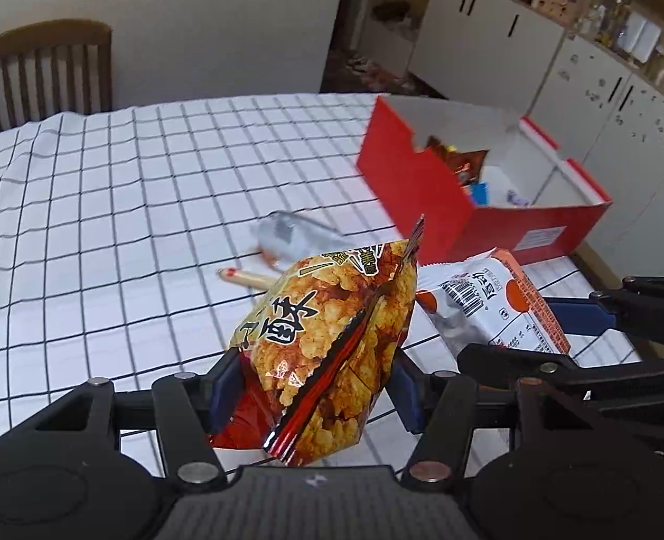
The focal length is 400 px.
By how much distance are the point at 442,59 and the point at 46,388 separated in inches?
103.53

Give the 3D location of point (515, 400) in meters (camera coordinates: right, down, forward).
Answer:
(0.047, 0.034, 0.090)

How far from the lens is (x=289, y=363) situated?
0.121 metres

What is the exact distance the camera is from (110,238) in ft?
1.155

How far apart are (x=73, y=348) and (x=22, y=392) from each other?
0.201 feet

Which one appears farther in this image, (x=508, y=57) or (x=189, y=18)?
(x=508, y=57)

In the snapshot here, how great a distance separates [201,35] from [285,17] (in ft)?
0.955

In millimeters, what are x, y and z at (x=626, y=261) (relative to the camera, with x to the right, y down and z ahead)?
(1487, -33, 1587)

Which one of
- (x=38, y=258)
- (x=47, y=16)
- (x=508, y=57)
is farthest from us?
(x=508, y=57)

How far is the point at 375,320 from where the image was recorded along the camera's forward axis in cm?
13.4

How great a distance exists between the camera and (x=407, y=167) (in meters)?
0.415

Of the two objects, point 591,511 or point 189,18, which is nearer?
point 591,511

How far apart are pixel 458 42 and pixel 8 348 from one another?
2.571 meters

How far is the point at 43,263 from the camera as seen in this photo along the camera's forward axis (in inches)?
12.30

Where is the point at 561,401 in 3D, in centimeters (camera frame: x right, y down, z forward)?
(5.7, 3.3, 8.2)

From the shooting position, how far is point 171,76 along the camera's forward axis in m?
1.082

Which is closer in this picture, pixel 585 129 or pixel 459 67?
pixel 585 129

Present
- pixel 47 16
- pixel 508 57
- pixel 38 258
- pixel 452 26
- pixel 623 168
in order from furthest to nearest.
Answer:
pixel 452 26 → pixel 508 57 → pixel 623 168 → pixel 47 16 → pixel 38 258

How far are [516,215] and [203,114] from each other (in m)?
0.449

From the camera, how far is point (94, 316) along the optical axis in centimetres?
29.6

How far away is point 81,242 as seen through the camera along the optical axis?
1.119 feet

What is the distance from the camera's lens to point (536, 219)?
1.229 ft

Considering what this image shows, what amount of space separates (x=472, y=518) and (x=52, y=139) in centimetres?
59.0
